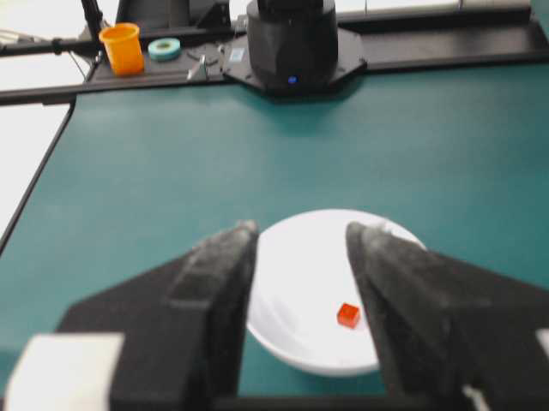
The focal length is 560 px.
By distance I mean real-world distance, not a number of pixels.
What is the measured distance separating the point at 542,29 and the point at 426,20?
169 mm

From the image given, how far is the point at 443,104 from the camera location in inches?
27.34

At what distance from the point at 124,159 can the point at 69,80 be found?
0.811 ft

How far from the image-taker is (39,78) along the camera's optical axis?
0.833 m

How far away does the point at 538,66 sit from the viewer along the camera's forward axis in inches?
29.55

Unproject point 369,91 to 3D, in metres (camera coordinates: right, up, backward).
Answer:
(0.129, 0.161, -0.732)

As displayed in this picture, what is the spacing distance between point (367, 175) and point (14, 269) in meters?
0.367

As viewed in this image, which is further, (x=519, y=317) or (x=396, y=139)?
(x=396, y=139)

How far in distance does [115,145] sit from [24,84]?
249mm

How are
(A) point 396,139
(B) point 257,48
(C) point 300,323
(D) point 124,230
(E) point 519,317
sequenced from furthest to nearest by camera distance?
(B) point 257,48 > (A) point 396,139 > (D) point 124,230 > (C) point 300,323 > (E) point 519,317

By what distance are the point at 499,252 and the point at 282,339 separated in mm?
224

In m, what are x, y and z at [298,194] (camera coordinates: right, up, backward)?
(0.028, 0.020, -0.583)

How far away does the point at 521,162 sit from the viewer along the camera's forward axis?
59.8cm

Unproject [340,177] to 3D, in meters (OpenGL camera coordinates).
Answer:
(0.074, 0.039, -0.600)

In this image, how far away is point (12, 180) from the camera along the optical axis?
0.639 metres

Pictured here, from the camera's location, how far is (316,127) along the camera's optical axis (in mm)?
677

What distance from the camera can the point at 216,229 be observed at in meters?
0.551

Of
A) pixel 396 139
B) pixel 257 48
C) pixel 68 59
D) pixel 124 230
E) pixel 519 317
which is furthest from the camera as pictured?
pixel 68 59

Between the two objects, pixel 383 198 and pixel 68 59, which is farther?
pixel 68 59

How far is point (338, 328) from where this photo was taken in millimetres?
443

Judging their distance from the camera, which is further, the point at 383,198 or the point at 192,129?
the point at 192,129

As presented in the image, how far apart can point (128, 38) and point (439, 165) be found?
0.466 meters

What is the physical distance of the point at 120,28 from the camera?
82.2 centimetres
